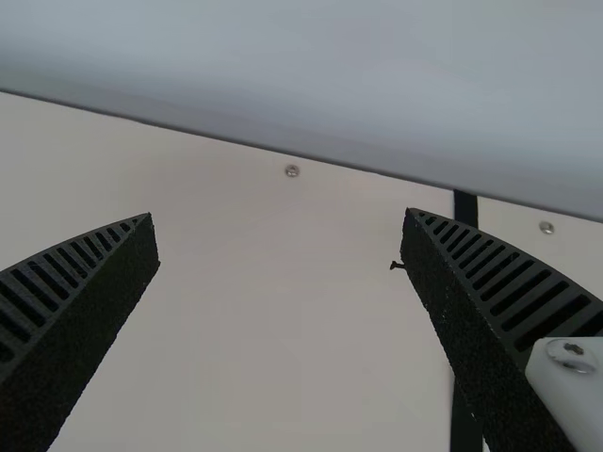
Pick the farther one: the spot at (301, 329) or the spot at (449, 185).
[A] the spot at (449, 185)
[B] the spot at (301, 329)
A

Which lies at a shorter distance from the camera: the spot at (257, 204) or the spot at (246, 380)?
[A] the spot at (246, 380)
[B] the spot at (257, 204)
A

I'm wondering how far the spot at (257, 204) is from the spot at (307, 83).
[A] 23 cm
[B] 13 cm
B

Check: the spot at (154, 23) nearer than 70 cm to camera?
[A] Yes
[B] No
A

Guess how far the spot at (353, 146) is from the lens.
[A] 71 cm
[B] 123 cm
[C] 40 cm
C

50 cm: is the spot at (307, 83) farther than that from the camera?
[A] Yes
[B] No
B

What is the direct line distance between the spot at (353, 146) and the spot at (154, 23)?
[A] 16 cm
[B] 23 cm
B

